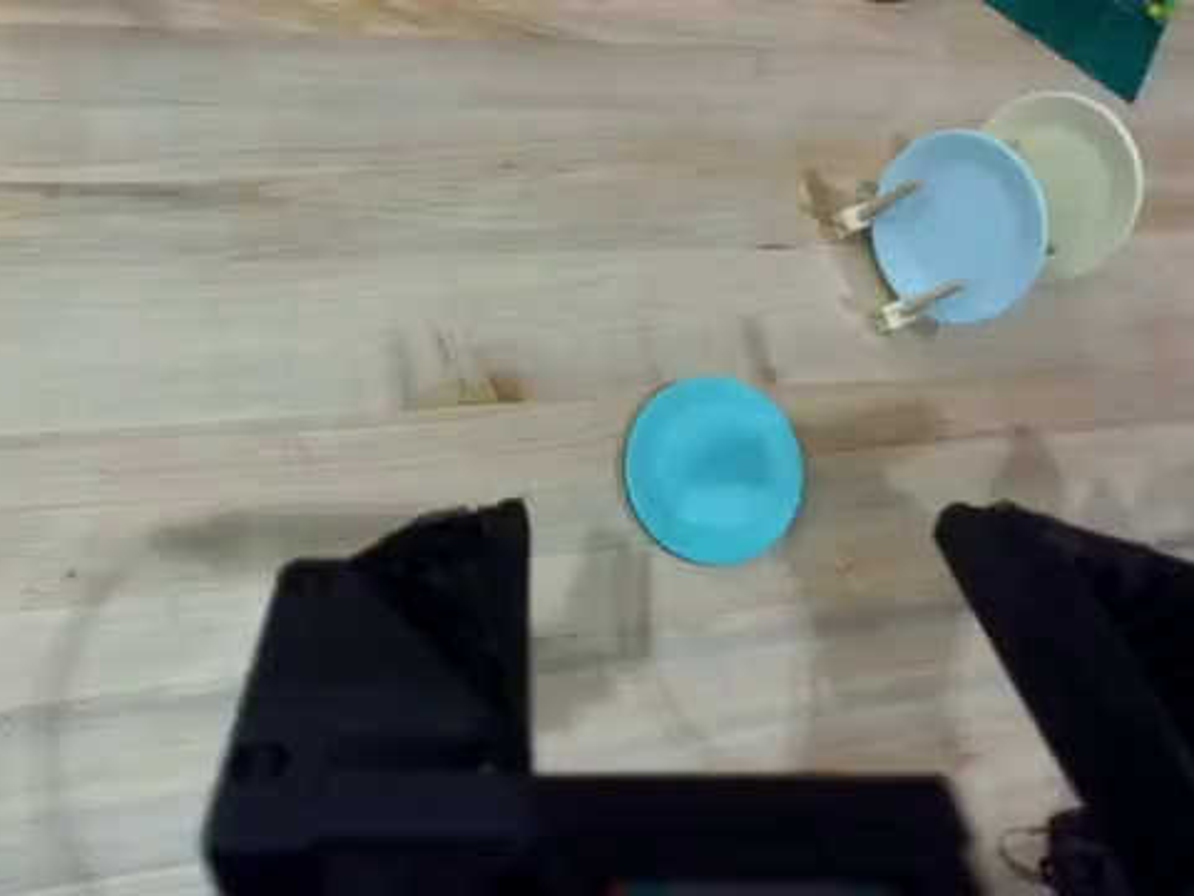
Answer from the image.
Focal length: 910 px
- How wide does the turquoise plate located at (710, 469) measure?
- 6.8 cm
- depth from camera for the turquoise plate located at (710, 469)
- 32.7 cm
